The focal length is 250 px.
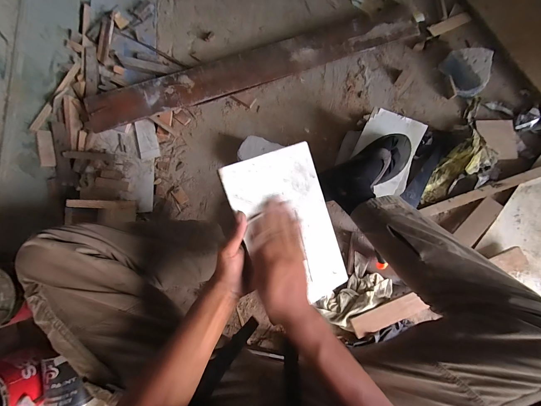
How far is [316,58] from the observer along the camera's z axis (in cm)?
82.5

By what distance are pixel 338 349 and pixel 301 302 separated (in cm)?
7.3

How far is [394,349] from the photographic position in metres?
0.395

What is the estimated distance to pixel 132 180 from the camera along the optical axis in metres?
0.766

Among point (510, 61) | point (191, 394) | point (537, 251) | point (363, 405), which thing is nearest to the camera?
point (363, 405)

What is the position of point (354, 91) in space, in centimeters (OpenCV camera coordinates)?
(27.7, -36.7, 83.8)

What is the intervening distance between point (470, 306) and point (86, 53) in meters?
1.184

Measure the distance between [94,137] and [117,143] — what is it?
68mm

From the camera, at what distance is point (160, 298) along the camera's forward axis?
414 millimetres

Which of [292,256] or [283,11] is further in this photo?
[283,11]

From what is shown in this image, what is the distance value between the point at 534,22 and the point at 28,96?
157.2cm

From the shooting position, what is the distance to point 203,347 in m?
0.346

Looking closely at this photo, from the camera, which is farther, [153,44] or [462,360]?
[153,44]

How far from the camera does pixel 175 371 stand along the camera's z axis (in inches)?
12.88

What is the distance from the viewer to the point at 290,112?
2.664ft

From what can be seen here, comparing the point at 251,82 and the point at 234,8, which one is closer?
the point at 251,82

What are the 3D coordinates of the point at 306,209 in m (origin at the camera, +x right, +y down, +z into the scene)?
(0.058, 0.011, 0.406)

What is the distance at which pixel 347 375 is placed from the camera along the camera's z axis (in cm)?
31.4

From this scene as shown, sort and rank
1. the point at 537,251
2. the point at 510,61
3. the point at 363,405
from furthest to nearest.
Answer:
the point at 510,61 → the point at 537,251 → the point at 363,405

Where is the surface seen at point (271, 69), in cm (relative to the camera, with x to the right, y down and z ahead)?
(0.5, -42.4, 81.2)

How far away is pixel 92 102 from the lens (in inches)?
29.95

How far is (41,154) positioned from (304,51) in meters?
0.831

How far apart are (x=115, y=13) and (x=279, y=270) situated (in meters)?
0.997
